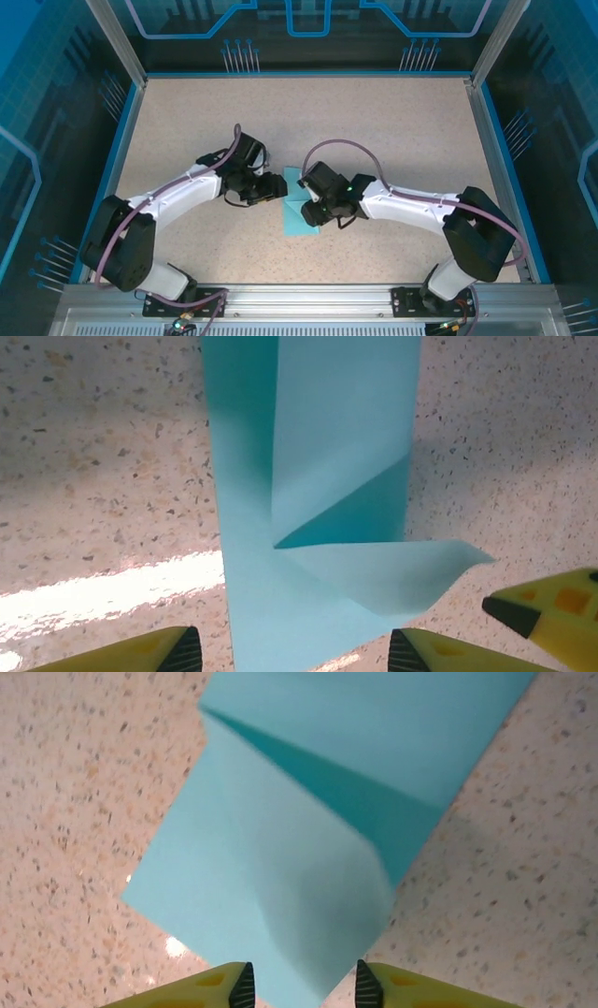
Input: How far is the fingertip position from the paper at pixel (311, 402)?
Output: 10.1 cm
